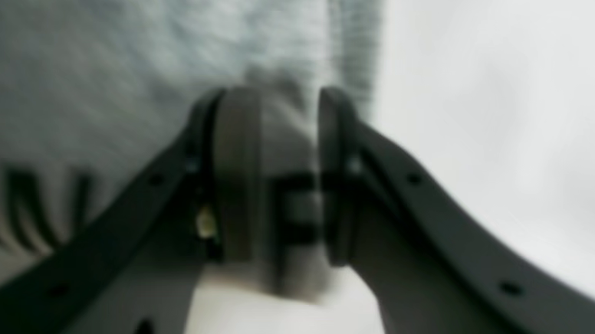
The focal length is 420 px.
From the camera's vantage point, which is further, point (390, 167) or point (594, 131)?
point (594, 131)

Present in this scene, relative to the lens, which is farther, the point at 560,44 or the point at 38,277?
the point at 560,44

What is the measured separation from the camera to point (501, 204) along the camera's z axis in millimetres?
141

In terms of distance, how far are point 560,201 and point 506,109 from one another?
3.5cm

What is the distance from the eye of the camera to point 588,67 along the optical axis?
0.138 metres

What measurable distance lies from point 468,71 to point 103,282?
0.125 m

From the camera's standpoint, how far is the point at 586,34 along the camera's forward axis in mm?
138

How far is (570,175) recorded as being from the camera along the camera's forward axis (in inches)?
5.51

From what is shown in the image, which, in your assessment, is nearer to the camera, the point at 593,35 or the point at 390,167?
the point at 390,167

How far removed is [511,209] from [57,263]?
13.2 centimetres

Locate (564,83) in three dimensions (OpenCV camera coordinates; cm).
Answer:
(8.7, -2.8, 13.9)

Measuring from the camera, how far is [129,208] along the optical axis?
0.072 meters

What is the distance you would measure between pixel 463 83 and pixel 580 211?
0.056m

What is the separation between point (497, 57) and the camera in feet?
0.455

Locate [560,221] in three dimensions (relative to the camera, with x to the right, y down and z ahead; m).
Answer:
(0.086, 0.017, 0.141)

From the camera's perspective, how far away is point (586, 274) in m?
0.140

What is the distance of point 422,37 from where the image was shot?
5.44 inches
